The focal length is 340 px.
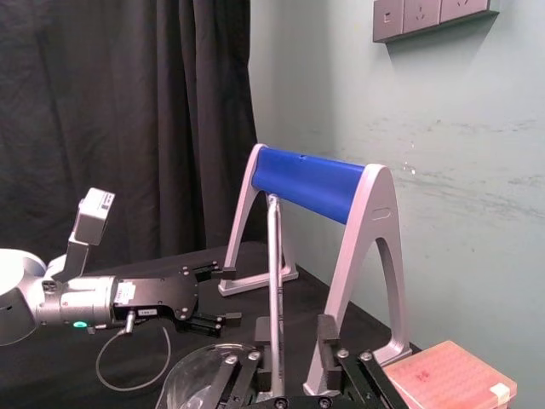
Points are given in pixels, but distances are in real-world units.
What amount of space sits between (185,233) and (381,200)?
892 millimetres

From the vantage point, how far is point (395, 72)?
76.4cm

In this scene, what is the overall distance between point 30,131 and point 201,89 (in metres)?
0.645

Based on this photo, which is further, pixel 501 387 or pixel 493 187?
pixel 493 187

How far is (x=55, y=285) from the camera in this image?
36.1cm

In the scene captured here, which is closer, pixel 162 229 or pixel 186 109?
pixel 186 109

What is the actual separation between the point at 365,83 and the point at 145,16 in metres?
0.724

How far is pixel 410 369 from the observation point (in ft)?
1.211

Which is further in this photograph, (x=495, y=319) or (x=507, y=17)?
(x=495, y=319)

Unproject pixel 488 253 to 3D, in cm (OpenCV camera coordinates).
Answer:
(40.6, 8.3, 63.5)

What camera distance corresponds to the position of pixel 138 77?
42.59 inches

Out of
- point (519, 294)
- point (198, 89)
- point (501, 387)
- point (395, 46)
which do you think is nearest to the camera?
point (501, 387)

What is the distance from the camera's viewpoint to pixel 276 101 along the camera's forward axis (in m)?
1.254

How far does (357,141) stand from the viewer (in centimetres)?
90.6

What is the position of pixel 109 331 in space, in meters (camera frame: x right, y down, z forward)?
(-0.261, 0.190, 0.522)

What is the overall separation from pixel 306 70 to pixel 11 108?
0.971 metres

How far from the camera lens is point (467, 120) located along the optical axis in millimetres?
632

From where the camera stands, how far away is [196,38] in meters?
0.913

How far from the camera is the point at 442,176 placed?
697 mm

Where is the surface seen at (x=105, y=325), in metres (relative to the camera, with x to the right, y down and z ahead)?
(-0.201, 0.137, 0.393)

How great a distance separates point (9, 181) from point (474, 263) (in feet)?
4.635

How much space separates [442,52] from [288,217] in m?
0.797

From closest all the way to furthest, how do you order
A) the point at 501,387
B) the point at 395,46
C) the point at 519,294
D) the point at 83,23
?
the point at 501,387 → the point at 519,294 → the point at 395,46 → the point at 83,23
